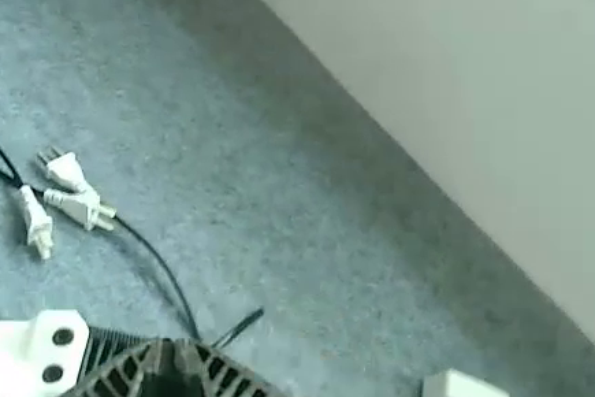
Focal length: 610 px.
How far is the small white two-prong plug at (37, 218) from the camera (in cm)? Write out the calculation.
Actual size ≈ 4.6 cm
Endpoints: (33, 192), (44, 259)
Size in the image = √((44 − 33)² + (259 − 192)²) = 68 px
Distance from the camera = focal length × actual size / size in the image = 610 × 4.6 / 68 = 41.3 cm
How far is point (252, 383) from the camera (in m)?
0.11
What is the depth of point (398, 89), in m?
0.56
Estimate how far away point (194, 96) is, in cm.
52.8
